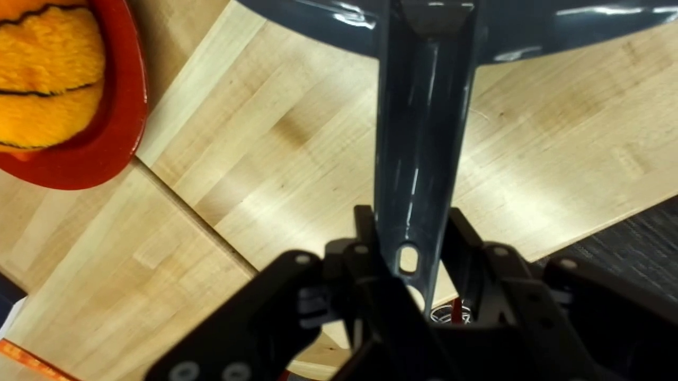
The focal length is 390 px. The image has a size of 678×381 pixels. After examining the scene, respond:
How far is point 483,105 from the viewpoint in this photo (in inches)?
9.81

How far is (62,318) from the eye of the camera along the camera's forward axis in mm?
519

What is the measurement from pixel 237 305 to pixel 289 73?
0.209 meters

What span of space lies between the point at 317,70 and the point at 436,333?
0.215m

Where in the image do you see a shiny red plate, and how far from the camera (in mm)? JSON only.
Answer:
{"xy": [127, 106], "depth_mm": 302}

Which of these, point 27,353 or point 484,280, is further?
point 27,353

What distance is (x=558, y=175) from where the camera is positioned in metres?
0.257

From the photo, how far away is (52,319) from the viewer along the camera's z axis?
1.732 ft

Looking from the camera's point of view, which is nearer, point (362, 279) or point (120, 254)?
point (362, 279)

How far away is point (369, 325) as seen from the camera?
0.290ft

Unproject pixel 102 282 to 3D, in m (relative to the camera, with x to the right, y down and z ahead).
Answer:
(-0.277, 0.107, 0.455)

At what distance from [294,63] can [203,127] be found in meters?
0.098

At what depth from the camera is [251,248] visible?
14.43 inches

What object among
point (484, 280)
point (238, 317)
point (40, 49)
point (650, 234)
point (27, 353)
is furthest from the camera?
point (650, 234)

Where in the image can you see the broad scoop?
(333, 18)

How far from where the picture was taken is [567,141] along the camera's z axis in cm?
24.6

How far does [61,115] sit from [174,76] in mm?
80

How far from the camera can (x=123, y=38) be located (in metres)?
0.273

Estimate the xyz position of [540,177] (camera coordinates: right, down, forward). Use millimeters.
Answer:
(135, -9, 261)
